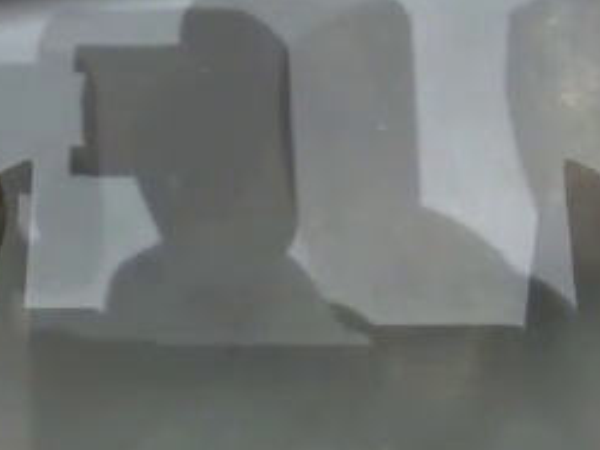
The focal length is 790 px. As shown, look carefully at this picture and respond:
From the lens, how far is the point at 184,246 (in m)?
0.139

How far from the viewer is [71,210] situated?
14.0 cm

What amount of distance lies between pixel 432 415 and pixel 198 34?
0.082 m

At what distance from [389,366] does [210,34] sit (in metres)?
0.070

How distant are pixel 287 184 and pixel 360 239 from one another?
0.054 ft

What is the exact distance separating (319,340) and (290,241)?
0.018 m

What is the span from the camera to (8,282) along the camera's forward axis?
5.34 inches

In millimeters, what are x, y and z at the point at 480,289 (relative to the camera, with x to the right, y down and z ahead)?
(32, 12, 141)

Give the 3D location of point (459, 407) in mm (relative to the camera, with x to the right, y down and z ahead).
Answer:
(27, 31, 136)

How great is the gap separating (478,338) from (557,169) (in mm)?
35

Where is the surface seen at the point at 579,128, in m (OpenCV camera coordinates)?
(0.052, -0.018, 0.150)

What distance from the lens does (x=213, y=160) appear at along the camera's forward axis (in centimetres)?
14.4

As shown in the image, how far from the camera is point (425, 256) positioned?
0.466 feet

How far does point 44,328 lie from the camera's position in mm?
134

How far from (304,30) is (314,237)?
0.041 m

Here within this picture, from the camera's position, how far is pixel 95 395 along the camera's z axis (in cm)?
13.2

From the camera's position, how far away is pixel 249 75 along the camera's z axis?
0.487 feet

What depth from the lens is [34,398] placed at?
0.430ft
